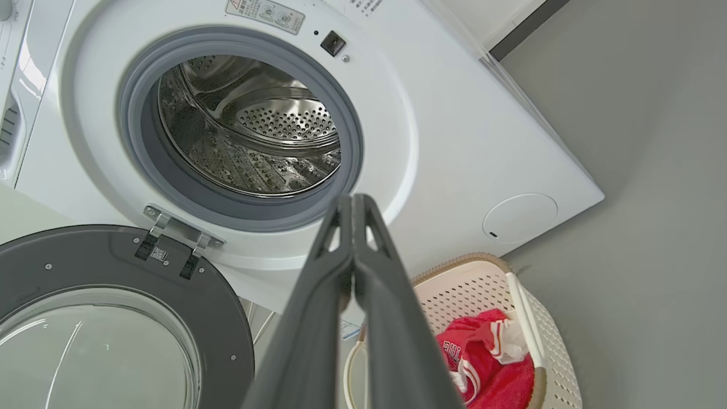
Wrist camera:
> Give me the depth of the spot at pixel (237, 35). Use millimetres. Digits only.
387
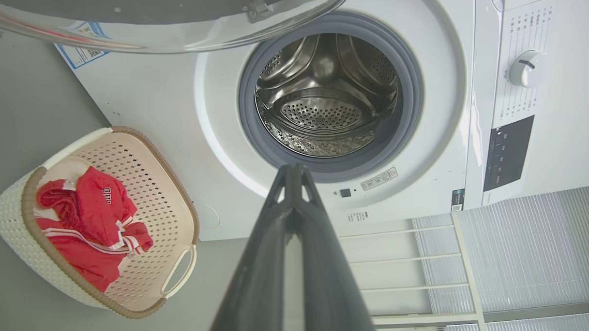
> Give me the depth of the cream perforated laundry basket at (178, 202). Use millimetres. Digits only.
535
